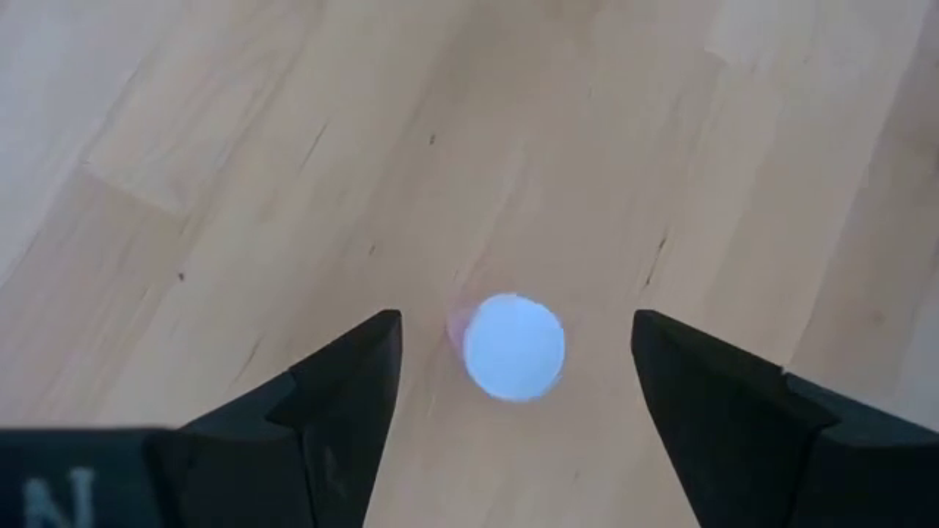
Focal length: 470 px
1. How far from the tips of my gripper is the small whitish white-capped bottle? Tell me briefly.
Around 1.3 cm, I'd say.
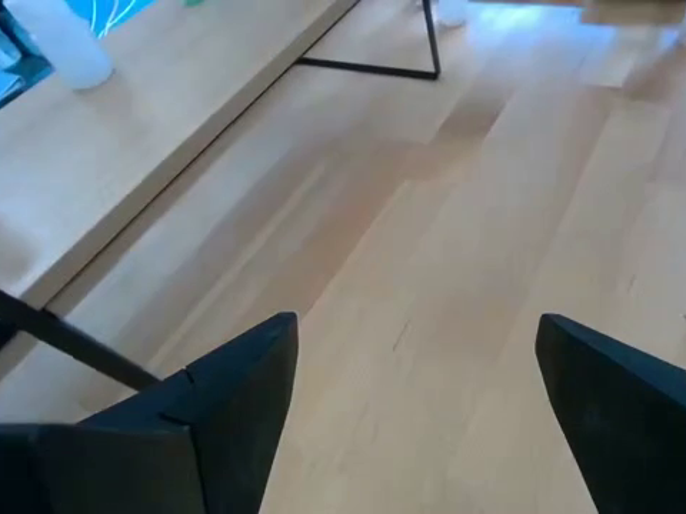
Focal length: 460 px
2. How far from the tips of my gripper is the bottle located at <60, 33>? Tell me briefly.
Around 33.0 cm, I'd say.
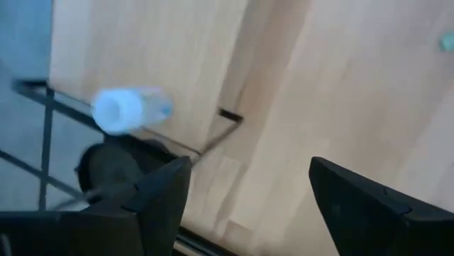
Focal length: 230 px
3. How far from the tips of my gripper is the white bottle? Tell me briefly.
Around 10.7 cm, I'd say.
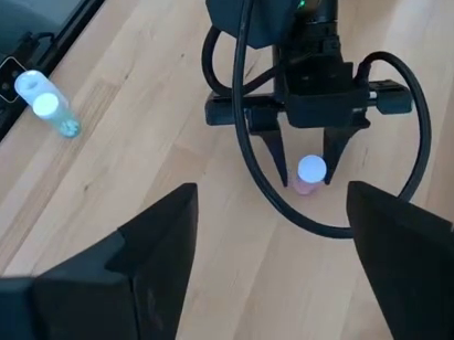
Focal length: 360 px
4. How far from the tips of my gripper is the small whitish white-capped bottle located at <35, 87>? Tell me briefly.
Around 36.0 cm, I'd say.
